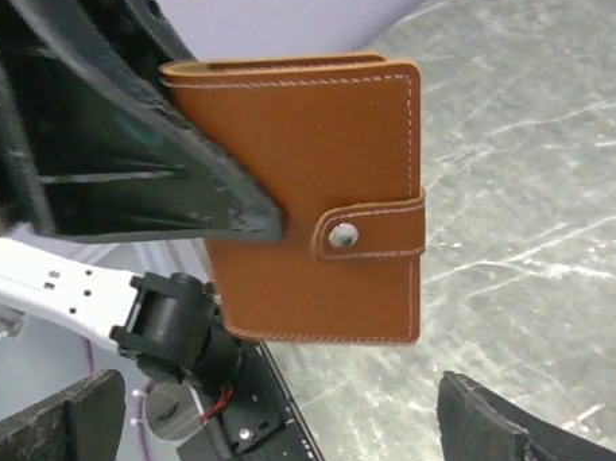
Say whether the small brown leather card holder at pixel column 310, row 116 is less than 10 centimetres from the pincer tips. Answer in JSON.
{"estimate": true}
